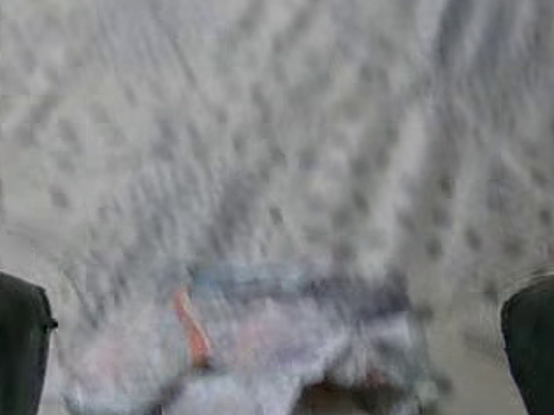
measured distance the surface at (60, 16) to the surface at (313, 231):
16 centimetres
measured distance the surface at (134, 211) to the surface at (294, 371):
10 centimetres
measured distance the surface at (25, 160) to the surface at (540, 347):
22 centimetres
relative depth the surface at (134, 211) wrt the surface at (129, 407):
6 centimetres
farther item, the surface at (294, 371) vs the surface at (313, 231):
the surface at (313, 231)
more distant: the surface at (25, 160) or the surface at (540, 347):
the surface at (25, 160)
